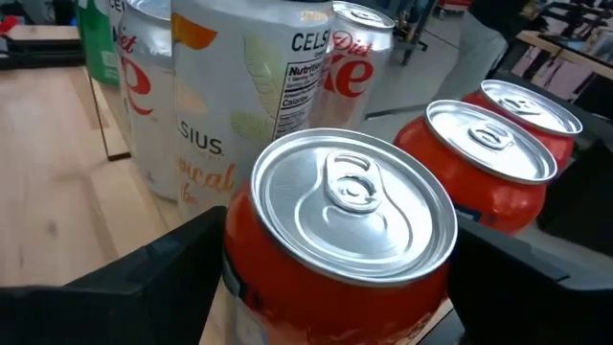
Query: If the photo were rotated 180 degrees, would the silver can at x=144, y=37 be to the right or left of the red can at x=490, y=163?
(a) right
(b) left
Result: (a)
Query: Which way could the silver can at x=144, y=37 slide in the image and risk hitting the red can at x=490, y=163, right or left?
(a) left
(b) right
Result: (b)
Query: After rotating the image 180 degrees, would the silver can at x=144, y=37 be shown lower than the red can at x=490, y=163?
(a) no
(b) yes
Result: (b)
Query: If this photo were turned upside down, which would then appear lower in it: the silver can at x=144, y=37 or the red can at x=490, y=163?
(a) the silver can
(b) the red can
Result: (a)
